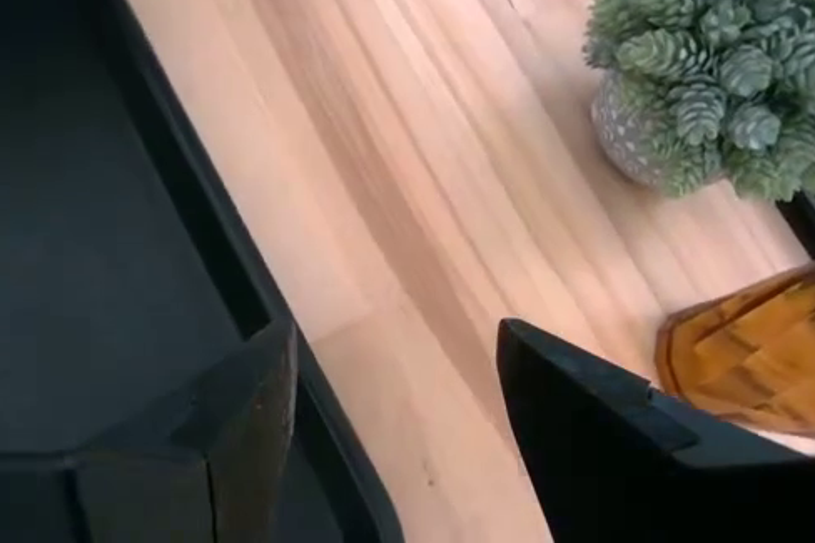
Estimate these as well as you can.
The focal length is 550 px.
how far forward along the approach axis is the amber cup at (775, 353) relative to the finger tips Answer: 0.115 m ahead.
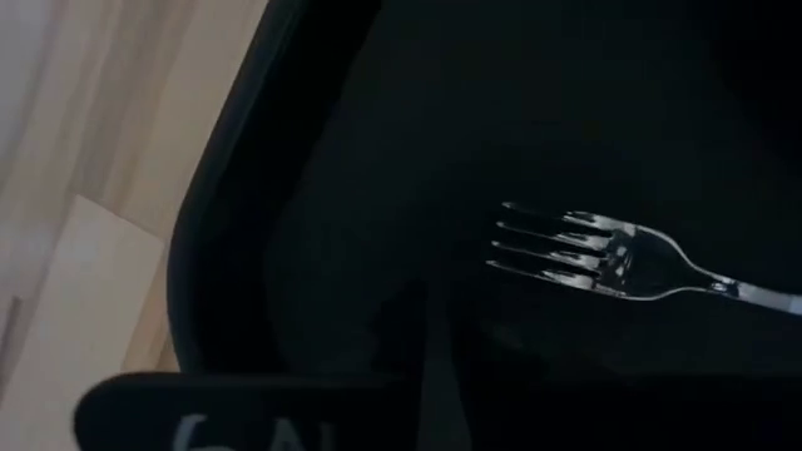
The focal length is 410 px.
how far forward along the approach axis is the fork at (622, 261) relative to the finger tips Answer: 0.017 m ahead.
